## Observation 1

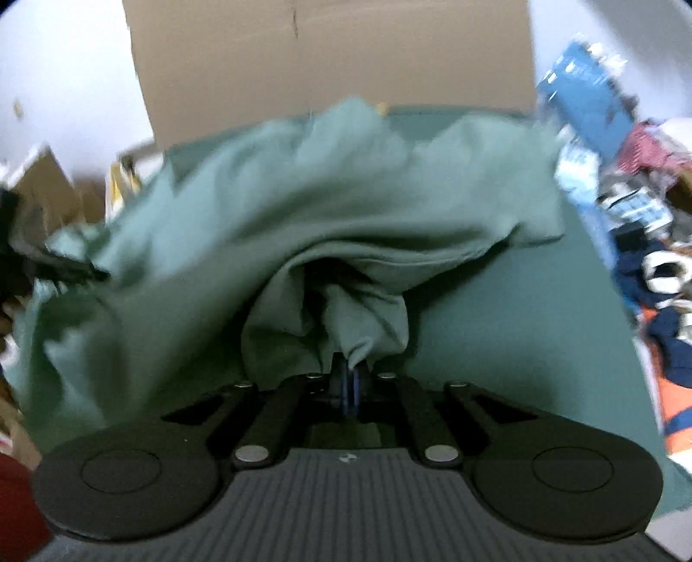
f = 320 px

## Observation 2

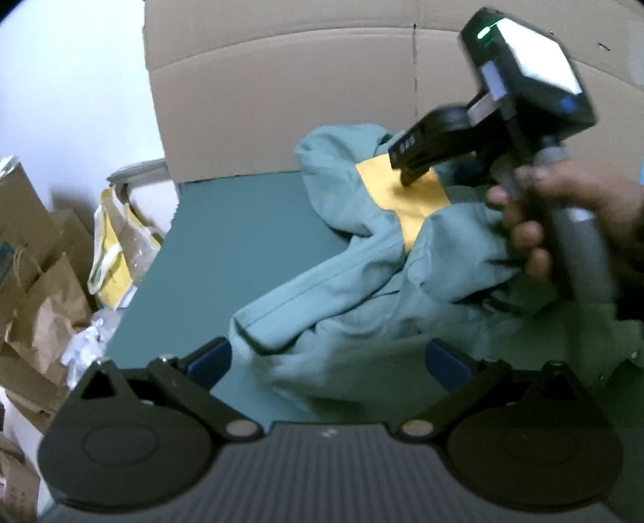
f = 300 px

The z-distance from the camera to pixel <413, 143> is 18.0 centimeters.
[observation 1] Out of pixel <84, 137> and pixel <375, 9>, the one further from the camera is pixel <84, 137>.
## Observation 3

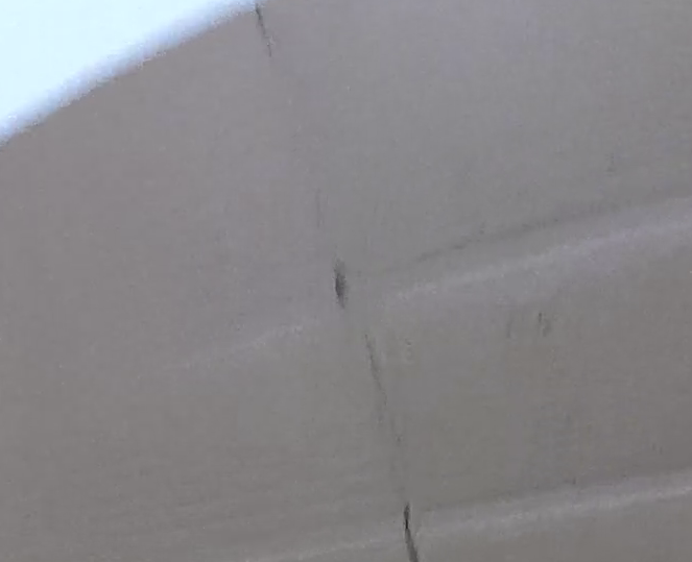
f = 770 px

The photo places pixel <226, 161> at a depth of 57.3 centimeters.
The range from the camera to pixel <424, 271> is 52.2 centimeters.
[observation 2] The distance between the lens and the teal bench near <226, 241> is 37.4 centimeters.
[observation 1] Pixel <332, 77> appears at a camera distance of 52.4 centimeters.
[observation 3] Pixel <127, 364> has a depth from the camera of 61.5 centimeters.
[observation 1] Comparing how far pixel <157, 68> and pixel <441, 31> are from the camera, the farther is pixel <157, 68>.
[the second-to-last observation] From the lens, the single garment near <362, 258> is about 22.0 centimeters away.
